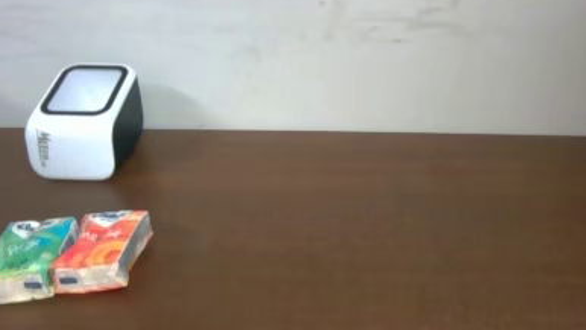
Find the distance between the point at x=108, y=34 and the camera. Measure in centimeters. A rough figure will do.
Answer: 60 centimeters or so.
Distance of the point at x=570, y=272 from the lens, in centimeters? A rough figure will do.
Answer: The depth is 37 centimeters.
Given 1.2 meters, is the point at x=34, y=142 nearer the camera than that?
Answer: yes
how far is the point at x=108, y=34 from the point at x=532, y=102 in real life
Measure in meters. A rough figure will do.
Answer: I get 0.52 meters.
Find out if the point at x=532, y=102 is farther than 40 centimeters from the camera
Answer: yes
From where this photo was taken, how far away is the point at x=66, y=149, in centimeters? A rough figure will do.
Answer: Approximately 51 centimeters.
